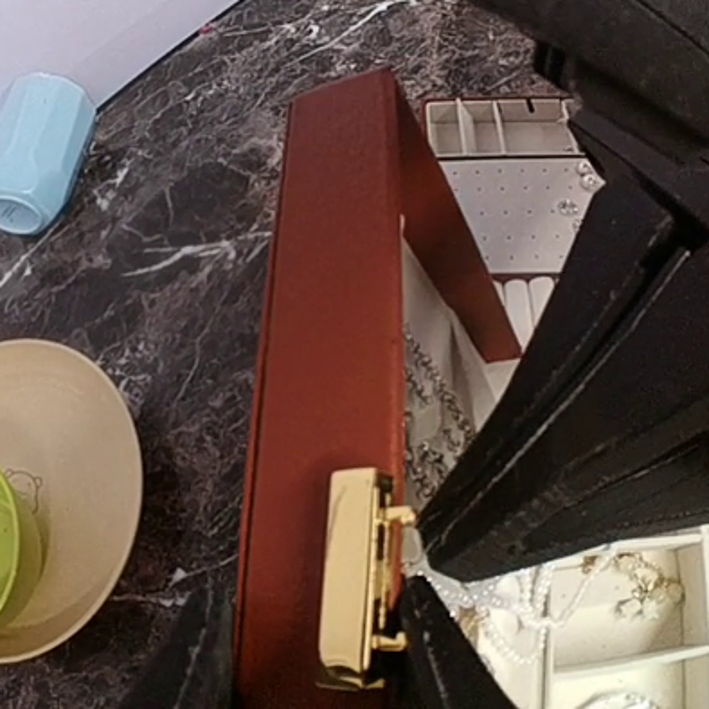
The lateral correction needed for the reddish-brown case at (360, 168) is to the right.
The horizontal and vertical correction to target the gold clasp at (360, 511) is 0 inches right and 1 inch up.
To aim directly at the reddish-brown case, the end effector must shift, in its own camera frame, up.
